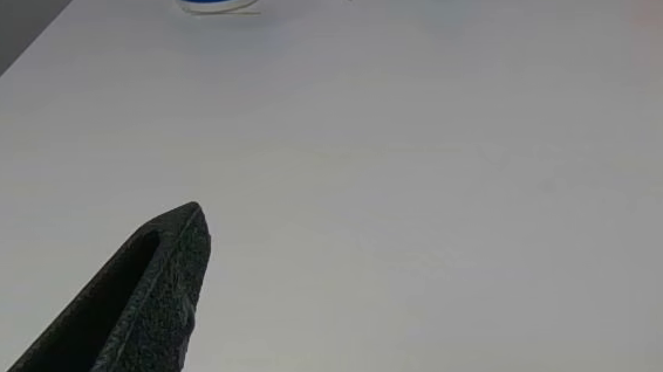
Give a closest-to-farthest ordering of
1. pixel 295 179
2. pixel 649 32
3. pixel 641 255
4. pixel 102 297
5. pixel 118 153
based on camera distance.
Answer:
pixel 102 297 < pixel 641 255 < pixel 295 179 < pixel 118 153 < pixel 649 32

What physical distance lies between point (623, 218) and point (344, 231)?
0.405 feet

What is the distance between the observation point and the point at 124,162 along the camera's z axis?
0.404 metres

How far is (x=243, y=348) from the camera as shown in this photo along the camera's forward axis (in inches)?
11.51

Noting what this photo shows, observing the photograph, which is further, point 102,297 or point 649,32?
point 649,32

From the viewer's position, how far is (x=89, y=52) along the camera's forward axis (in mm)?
509

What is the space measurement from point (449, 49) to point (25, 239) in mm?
252

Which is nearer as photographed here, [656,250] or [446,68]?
[656,250]

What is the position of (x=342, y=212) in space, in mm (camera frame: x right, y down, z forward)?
(7, 12, 348)

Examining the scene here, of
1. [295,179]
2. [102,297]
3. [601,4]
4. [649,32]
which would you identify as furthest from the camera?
[601,4]

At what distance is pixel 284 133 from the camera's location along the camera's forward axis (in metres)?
0.407

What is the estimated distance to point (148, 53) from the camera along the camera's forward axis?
1.642 ft

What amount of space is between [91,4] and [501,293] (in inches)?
15.70

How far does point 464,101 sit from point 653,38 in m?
0.134

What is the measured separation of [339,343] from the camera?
28.7 cm

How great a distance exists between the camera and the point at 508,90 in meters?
0.412

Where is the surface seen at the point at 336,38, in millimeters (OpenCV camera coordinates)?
(6, -92, 488)

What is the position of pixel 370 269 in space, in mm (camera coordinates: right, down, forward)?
(17, 35, 316)

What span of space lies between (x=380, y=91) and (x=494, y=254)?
148 mm

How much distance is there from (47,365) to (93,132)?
1.172ft

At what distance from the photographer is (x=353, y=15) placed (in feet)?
1.676

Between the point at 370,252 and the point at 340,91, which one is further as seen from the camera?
the point at 340,91

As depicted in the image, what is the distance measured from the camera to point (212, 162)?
1.291 feet
